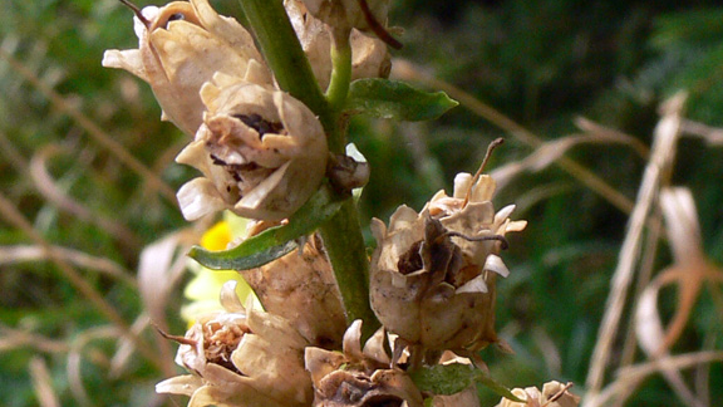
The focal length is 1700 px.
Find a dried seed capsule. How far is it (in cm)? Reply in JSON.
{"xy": [442, 268], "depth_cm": 10.1}
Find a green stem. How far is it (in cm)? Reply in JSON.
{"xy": [290, 70], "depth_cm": 10.0}
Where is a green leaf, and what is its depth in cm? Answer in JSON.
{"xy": [275, 235], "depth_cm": 10.0}
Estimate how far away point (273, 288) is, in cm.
10.8
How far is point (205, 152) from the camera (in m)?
0.098
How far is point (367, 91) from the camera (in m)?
0.103
